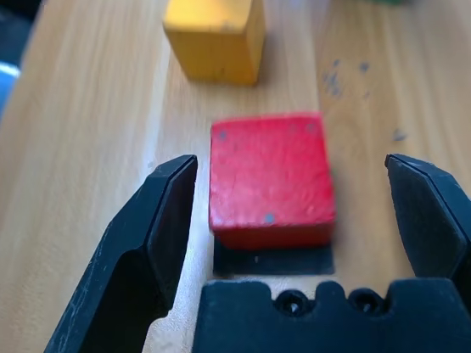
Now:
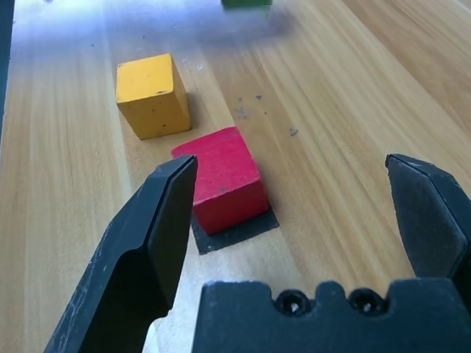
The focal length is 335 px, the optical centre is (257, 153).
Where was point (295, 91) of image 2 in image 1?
[421, 75]
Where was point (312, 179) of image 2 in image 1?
hidden
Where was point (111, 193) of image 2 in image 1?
[131, 142]
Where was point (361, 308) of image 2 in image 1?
on the gripper
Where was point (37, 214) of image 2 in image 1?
[42, 139]
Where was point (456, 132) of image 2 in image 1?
out of view
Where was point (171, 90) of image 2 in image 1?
[242, 26]
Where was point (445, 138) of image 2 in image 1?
out of view
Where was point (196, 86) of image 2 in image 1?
[282, 26]
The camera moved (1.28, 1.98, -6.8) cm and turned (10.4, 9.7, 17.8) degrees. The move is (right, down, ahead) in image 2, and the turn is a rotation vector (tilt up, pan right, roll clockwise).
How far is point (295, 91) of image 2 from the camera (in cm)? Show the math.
Same point in image 1: (421, 75)
Lens distortion: small
Without the rotation = (421, 75) rotated by (-10.4, -9.7, -17.8) degrees = (333, 105)
Shift in x = 333 - 295 = 38 px
Pixels from centre = 333 - 257 = 76 px
Depth = (focal length × move right - pixels from centre × move ahead) / shift = (335 × 1.28 - 76 × (-6.8)) / 38 = (428.8 - (-516.8)) / 38 = 945.6 / 38 = 24.9 cm
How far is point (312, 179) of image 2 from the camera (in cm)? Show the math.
Same point in image 1: hidden, so can't triangulate
Depth ≈ 20.5 cm
